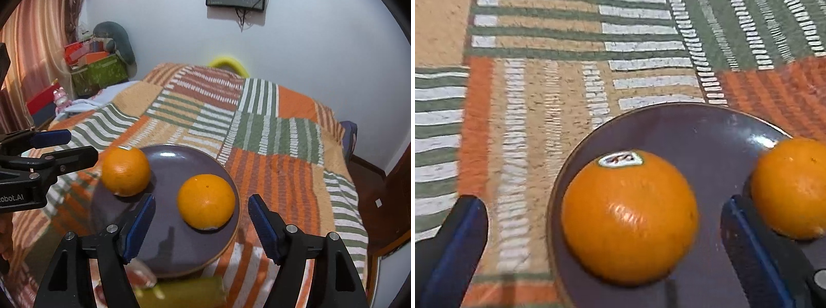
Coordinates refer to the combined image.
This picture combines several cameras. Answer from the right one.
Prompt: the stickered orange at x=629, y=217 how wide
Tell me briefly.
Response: Approximately 2.6 inches.

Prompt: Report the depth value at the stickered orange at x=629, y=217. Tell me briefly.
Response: The depth is 6.6 inches.

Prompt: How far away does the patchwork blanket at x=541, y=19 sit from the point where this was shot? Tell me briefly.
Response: 13.7 inches.

